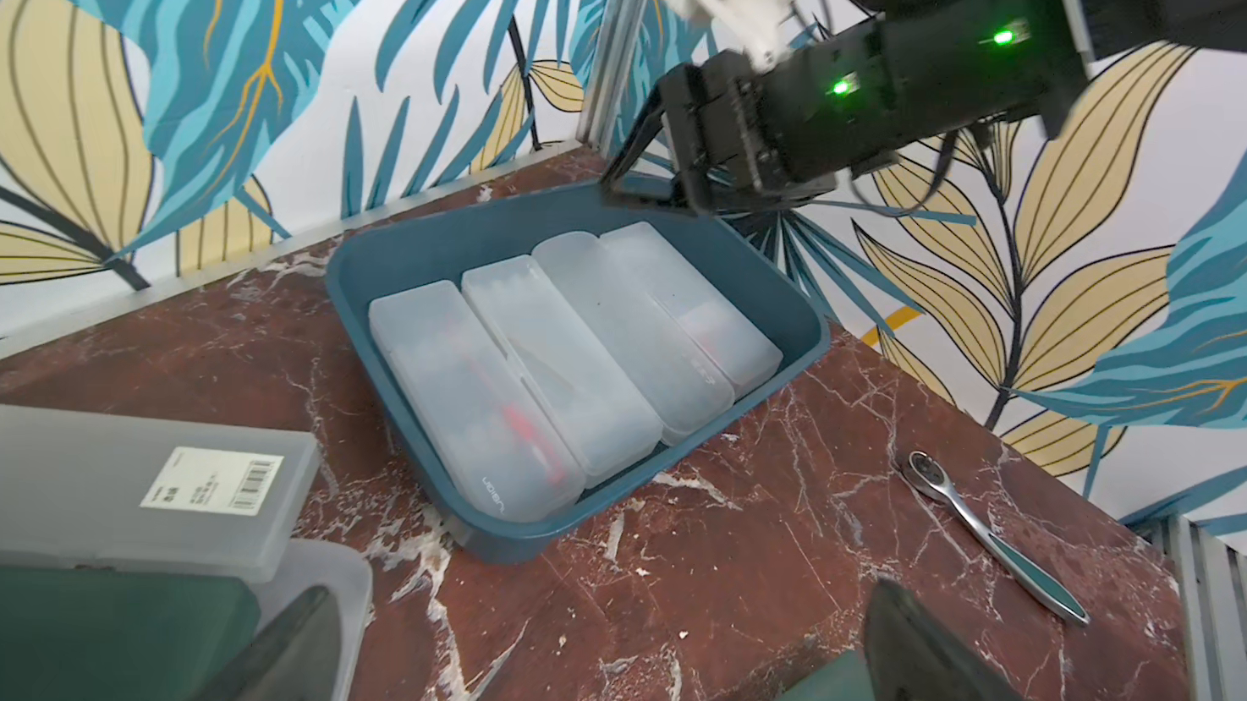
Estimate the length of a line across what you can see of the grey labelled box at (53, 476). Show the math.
Physical span ≈ 8.2 cm
Opposite edges: (47, 566), (59, 410)
Span in pixels = √((59 − 47)² + (566 − 410)²) = 156 px
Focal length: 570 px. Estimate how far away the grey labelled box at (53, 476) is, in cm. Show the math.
Depth = focal length × physical span / span in pixels = 570 × 8.2 / 156 = 30.0 cm
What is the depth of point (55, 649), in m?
0.239
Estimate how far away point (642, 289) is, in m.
0.518
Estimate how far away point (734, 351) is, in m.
0.494
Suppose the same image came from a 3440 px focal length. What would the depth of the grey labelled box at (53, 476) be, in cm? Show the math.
Depth = focal length × physical span / span in pixels = 3440 × 8.2 / 156 = 180.8 cm
